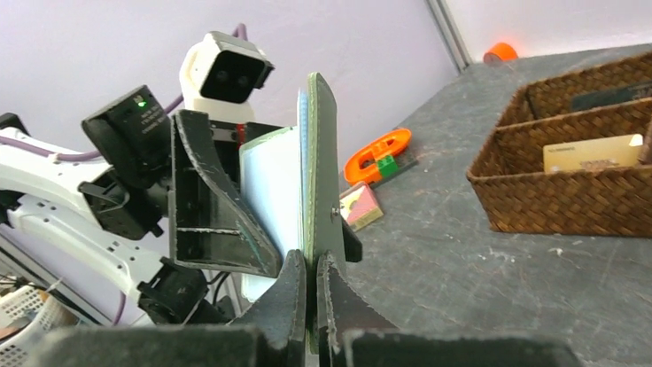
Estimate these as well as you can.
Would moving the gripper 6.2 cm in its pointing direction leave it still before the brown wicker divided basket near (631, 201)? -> Yes
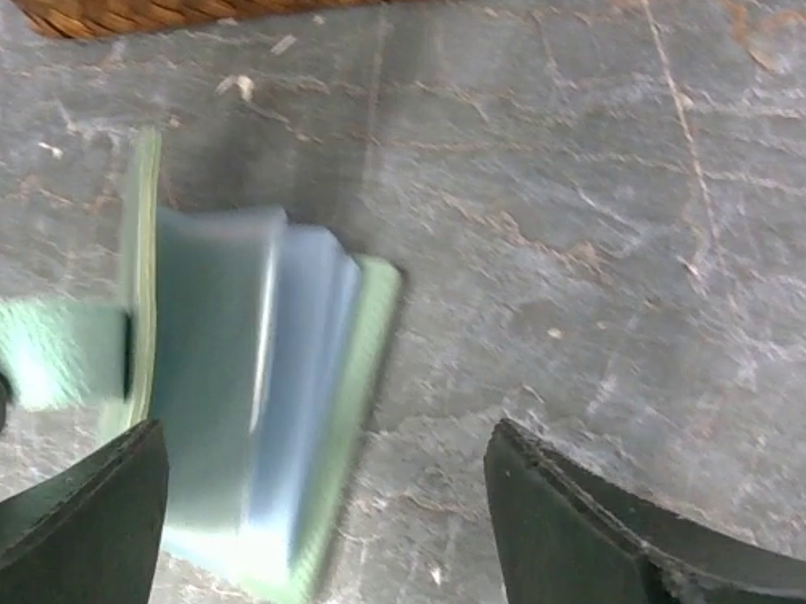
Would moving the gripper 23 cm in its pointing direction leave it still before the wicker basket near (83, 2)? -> No
